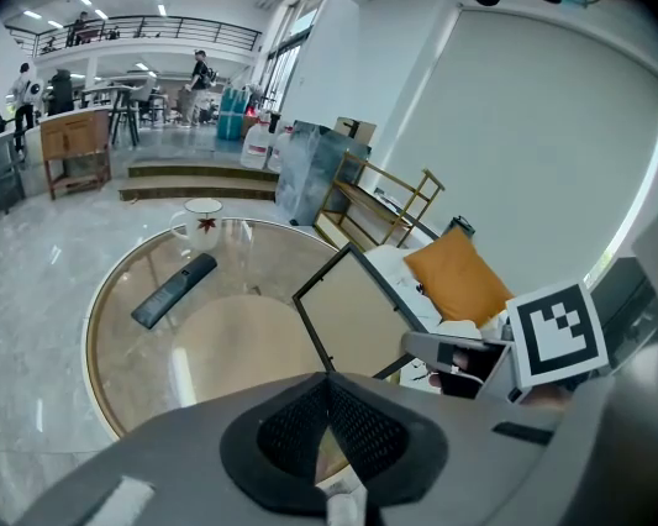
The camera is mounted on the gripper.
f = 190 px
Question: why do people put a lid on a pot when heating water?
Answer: It traps heat and steam so the water boils faster.

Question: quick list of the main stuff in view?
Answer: A round table with a mug, a dark remote and a black-edged frame, plus an orange cushion, a gold-framed cart, a wooden cabinet, white jugs and a few people in the background.

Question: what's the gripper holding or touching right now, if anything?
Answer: It looks like its black fingertips are at the corner of a thin black-edged rectangular frame.

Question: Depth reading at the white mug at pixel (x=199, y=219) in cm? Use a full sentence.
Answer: The estimated depth of the white mug at pixel (x=199, y=219) from the camera is 30.6cm.

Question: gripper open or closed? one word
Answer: Open

